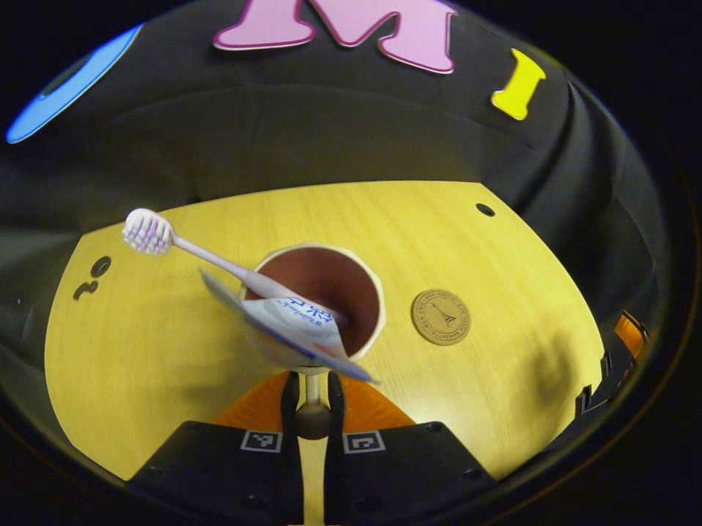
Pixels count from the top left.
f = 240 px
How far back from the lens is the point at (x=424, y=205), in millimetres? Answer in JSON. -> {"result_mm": 455}
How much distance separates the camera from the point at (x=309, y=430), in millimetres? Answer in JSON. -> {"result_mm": 80}
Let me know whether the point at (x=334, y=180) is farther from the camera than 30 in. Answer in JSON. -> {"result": false}
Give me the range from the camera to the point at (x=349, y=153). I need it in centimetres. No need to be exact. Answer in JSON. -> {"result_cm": 37}
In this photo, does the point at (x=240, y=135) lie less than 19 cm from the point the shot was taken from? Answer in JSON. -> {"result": false}
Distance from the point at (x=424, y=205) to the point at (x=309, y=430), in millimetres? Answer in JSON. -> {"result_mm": 467}
